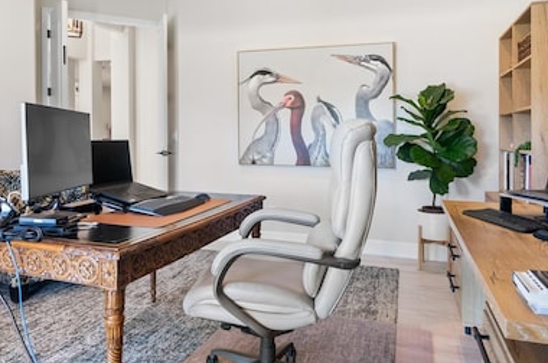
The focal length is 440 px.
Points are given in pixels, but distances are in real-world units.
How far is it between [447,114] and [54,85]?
352cm

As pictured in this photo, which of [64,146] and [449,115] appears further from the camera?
[449,115]

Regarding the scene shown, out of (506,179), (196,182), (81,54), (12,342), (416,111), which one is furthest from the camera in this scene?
(81,54)

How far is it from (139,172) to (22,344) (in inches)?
138

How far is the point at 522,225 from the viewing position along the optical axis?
5.68 feet

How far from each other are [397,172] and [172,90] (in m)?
2.60

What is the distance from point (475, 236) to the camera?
5.21 ft

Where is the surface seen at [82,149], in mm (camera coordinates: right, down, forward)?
(-845, -143, 1919)

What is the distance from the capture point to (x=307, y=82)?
13.8 feet

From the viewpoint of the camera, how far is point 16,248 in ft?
4.61

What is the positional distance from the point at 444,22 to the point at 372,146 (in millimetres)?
2880

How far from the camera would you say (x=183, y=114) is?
15.4ft

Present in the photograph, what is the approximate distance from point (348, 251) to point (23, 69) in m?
3.45

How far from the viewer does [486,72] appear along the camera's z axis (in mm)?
3788

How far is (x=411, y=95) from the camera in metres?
3.98

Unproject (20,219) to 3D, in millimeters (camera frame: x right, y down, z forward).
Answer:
(-871, 132, 1486)

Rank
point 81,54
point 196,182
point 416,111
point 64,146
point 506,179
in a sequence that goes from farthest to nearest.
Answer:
1. point 81,54
2. point 196,182
3. point 416,111
4. point 506,179
5. point 64,146

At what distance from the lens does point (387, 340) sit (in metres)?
2.33

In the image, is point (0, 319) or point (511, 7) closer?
point (0, 319)

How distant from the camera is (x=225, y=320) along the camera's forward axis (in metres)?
1.55

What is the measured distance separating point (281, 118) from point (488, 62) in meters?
1.86

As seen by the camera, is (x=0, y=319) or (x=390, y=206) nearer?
(x=0, y=319)

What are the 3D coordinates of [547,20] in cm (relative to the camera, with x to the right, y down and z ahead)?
(155, -91, 255)
